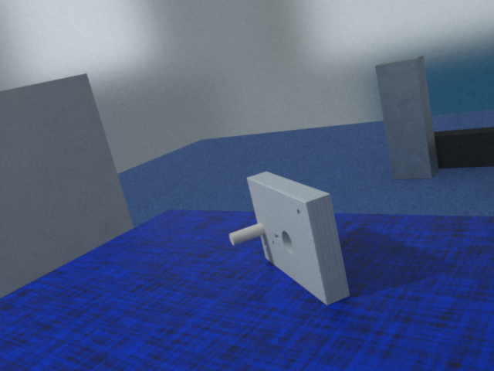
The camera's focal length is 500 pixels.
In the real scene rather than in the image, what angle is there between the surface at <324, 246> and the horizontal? 90°.
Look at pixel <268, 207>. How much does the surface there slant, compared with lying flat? 90°.
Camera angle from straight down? 75°.
